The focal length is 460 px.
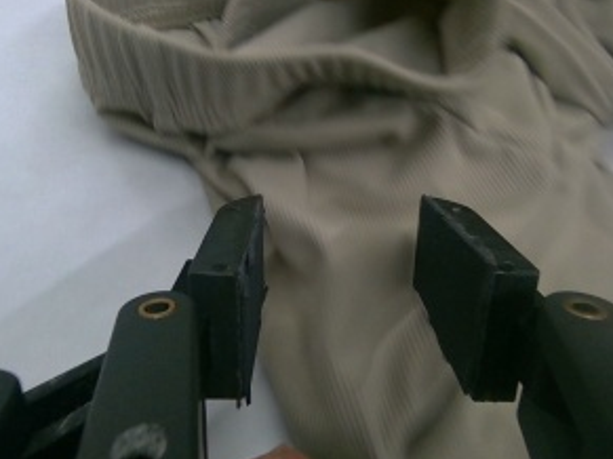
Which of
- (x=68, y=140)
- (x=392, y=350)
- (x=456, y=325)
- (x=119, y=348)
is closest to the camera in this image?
(x=119, y=348)

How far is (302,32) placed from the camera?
6.39 inches

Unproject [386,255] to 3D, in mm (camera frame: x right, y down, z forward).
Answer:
(21, 7, 121)

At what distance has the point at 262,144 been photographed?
0.130 m

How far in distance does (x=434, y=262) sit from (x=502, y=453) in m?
0.052

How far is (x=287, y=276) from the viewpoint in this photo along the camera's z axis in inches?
4.63

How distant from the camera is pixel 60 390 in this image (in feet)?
0.203

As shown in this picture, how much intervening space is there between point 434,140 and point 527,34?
86 millimetres

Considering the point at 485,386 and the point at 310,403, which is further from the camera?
the point at 310,403

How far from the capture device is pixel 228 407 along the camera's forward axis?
0.319ft

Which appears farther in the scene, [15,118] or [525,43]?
[525,43]

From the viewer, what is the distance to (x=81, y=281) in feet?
0.391

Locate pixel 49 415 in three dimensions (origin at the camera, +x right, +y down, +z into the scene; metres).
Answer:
(-0.035, 0.025, 0.060)

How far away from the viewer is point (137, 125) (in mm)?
129

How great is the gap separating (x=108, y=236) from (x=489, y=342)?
0.332 ft

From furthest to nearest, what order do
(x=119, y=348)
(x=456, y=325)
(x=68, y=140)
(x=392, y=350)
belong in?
(x=68, y=140), (x=392, y=350), (x=456, y=325), (x=119, y=348)

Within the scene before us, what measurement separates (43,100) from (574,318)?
15.2 cm

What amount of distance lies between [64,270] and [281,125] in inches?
2.82

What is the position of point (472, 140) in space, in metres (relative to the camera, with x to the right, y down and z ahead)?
(0.059, -0.032, 0.162)

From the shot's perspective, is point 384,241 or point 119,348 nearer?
point 119,348

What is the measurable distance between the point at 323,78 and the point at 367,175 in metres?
0.033

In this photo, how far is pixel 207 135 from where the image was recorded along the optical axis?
5.07 inches

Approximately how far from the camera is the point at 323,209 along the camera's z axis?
0.414 ft
